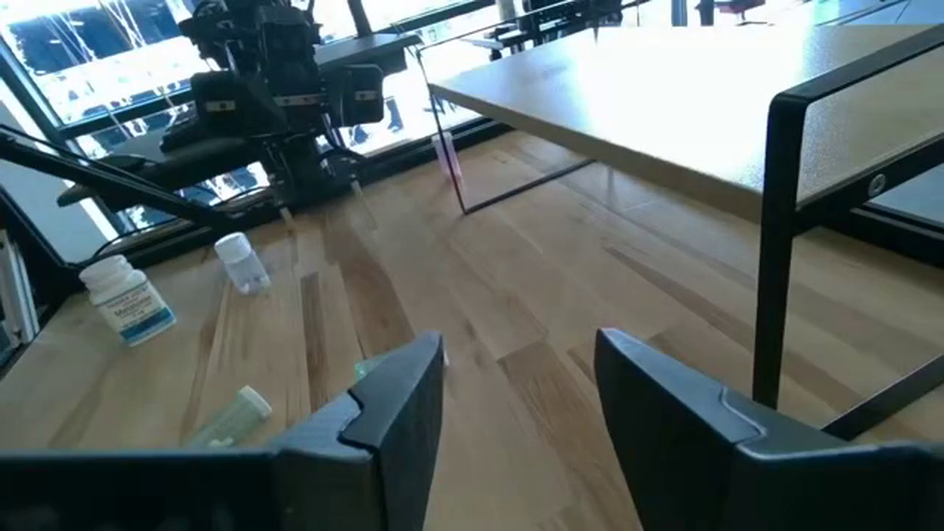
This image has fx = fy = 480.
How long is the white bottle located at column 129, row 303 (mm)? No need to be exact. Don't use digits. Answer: eighty-six millimetres
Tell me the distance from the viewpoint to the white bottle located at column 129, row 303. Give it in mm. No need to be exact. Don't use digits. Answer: four hundred sixty-one millimetres
